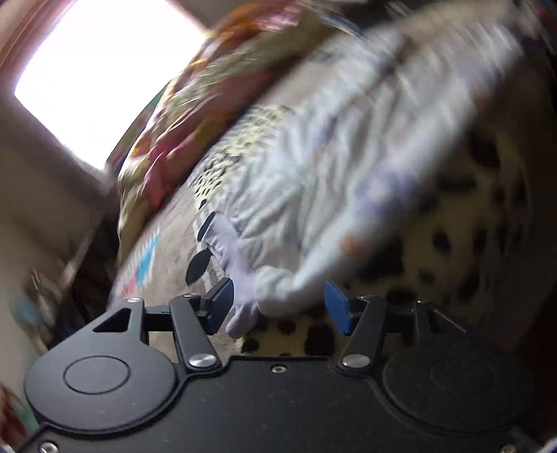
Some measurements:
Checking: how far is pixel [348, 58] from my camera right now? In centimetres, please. 45.6
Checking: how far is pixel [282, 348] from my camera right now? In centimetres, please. 17.2
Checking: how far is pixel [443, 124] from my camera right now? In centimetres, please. 16.1
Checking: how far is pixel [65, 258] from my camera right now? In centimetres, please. 164.9
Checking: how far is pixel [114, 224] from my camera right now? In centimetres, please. 168.7
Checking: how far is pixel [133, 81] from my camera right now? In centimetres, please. 146.1
